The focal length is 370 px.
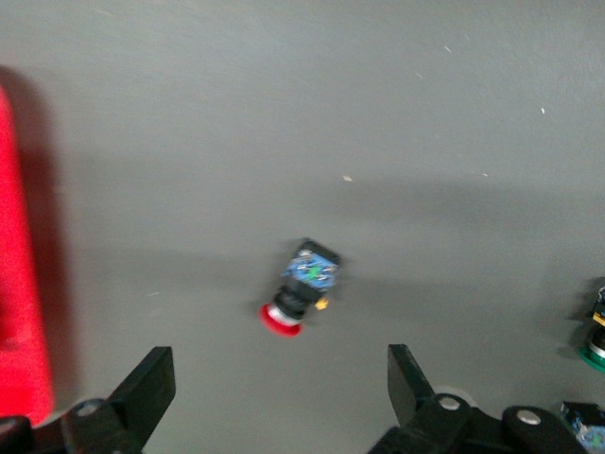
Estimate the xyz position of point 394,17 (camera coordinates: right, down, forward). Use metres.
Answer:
(0.061, -0.147, 0.250)

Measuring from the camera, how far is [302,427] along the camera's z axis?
374mm

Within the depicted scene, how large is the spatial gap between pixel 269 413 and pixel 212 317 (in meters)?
0.122

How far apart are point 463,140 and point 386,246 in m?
0.101

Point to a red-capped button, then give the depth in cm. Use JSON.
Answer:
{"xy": [301, 284], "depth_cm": 28.9}

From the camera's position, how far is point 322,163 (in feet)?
0.937

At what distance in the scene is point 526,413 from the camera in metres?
0.097

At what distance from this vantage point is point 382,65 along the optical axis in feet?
0.855

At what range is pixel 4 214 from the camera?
27.6cm

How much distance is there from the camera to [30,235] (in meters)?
0.314

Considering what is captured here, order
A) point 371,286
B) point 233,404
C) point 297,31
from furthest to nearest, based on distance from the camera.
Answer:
point 233,404
point 371,286
point 297,31

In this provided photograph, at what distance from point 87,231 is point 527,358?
16.16 inches

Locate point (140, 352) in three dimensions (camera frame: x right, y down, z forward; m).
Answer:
(-0.160, 0.117, 0.352)

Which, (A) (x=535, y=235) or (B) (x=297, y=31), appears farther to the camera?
(A) (x=535, y=235)

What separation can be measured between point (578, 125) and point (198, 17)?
285 mm

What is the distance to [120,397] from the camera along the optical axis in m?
0.115

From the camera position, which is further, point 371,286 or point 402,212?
point 371,286

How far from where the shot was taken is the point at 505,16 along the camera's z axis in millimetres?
247
